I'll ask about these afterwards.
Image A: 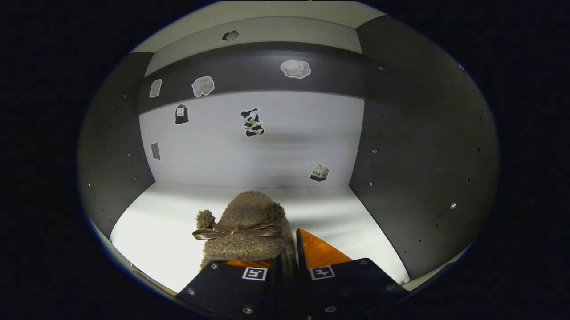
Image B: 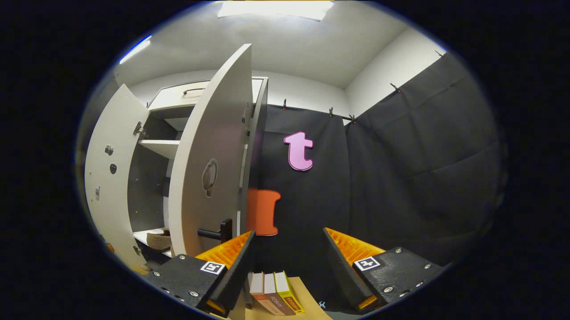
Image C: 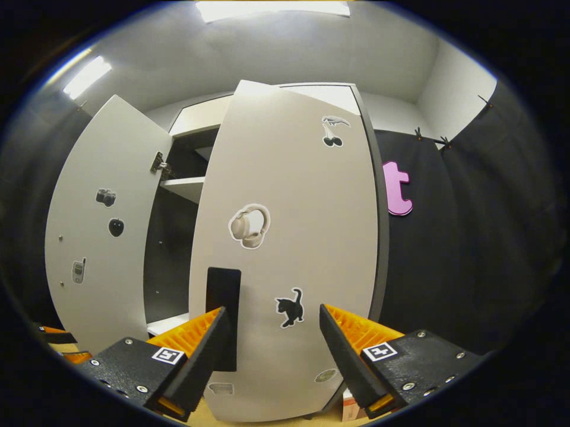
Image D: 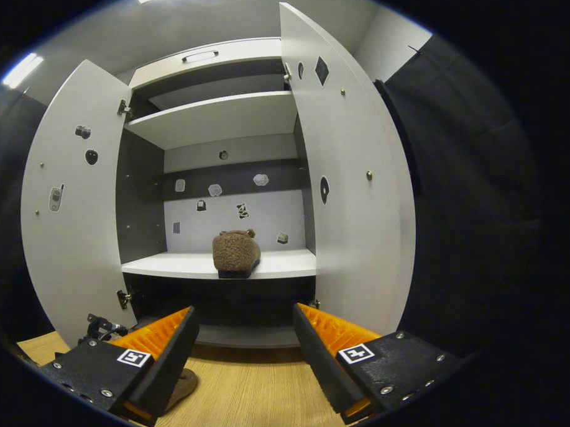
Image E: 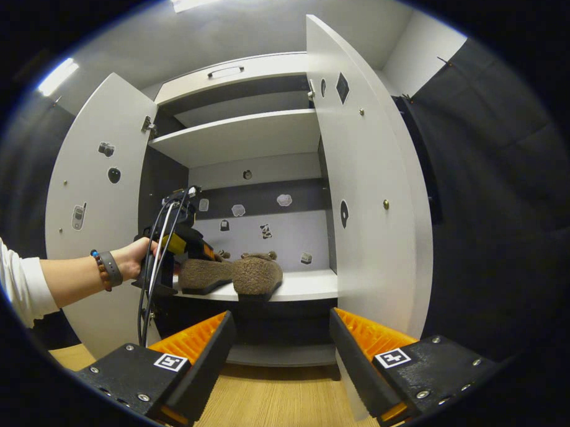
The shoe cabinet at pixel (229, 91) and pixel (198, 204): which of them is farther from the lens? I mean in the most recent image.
Pixel (198, 204)
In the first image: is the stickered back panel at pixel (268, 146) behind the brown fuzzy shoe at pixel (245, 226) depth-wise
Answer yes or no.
Yes
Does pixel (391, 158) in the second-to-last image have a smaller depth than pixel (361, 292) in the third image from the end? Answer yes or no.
Yes
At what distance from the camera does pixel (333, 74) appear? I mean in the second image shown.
~152.5 cm
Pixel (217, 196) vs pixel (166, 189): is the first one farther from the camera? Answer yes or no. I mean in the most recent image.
Yes
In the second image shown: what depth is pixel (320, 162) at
~85.9 cm
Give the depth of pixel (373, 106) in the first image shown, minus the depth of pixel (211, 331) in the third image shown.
10.7 cm
